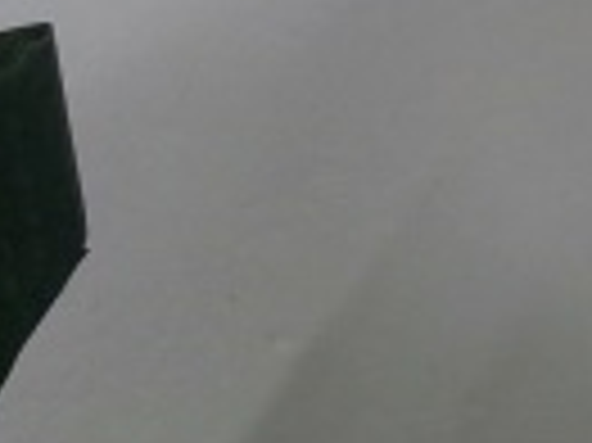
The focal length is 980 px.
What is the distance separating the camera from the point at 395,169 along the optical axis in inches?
5.86

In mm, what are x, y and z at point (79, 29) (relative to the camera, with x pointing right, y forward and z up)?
(-37, 173, 33)

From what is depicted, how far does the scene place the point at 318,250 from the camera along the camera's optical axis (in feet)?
0.479

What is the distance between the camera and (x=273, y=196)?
0.151m

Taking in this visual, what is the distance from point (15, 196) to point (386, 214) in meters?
0.066

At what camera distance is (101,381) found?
14.5cm

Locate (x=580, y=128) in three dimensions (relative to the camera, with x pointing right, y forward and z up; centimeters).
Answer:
(4.4, 14.5, 1.4)

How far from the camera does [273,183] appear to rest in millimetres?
152

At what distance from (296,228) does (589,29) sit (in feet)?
0.186

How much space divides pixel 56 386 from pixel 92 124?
0.043 metres

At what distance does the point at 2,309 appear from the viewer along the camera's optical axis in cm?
9.1

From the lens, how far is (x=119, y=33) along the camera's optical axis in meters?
0.170

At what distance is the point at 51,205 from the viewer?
0.098m

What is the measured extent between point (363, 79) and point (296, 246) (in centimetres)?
3.0

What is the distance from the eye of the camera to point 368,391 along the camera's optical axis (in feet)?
0.445

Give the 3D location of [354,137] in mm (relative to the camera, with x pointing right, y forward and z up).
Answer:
(9, 153, 13)

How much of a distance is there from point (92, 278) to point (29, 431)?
0.023 m

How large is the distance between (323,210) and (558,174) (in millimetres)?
36
